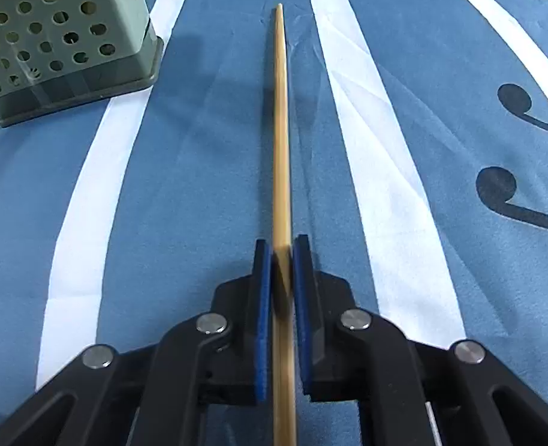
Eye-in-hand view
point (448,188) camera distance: 142 mm
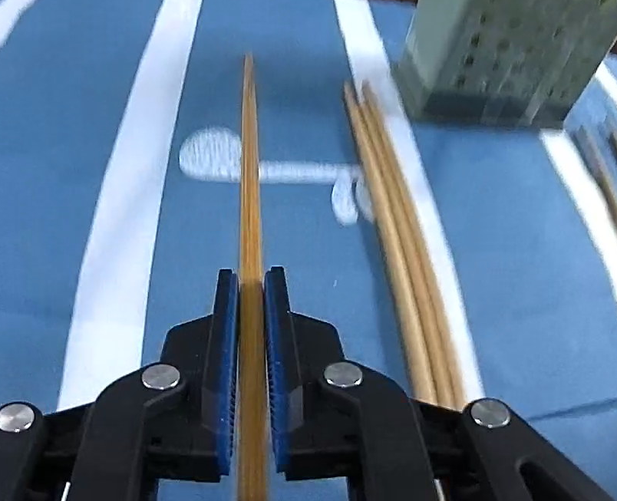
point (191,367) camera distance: 84 mm
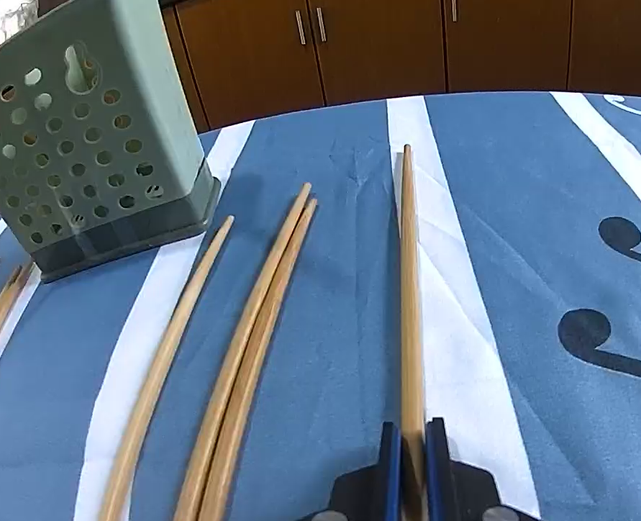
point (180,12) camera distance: 1132 mm
